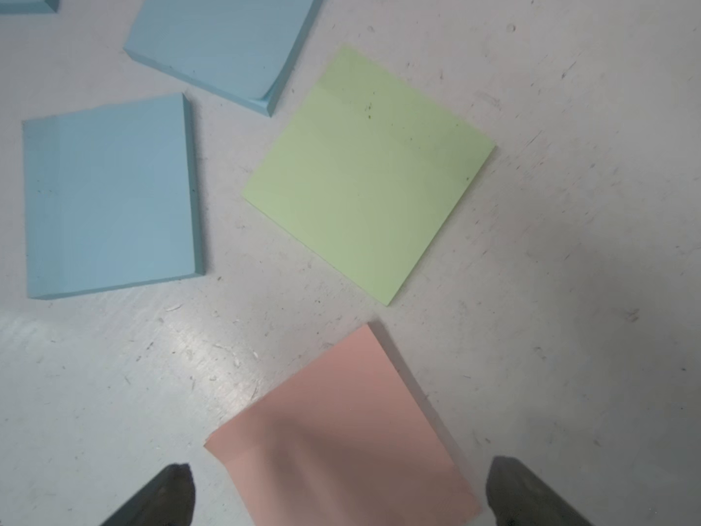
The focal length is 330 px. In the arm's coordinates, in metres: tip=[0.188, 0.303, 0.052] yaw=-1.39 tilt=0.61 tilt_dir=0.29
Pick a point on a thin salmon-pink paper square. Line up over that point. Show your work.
Thin salmon-pink paper square: at (333, 411)
Spot straight below the gripper: (328, 435)
Offset right in the picture ≈ 0.002 m
Offset up in the picture ≈ 0.009 m
Picture right, in the arm's axes = (cos(yaw), sin(yaw)) = (cos(-1.39), sin(-1.39)) = (0.180, -0.984)
Picture up, in the arm's axes = (-sin(yaw), cos(yaw)) = (0.984, 0.180)
Move = offset right · picture right + offset up · picture up = 0.002 · (0.180, -0.984) + 0.009 · (0.984, 0.180) = (0.009, 0.000) m
New position = tip + move = (0.188, 0.303) + (0.009, 0.000) = (0.197, 0.303) m
Distance to move = √(0.009² + 0.000²) = 0.009 m
Already lined up (within 0.02 m)? 0.009 < 0.02, so yes
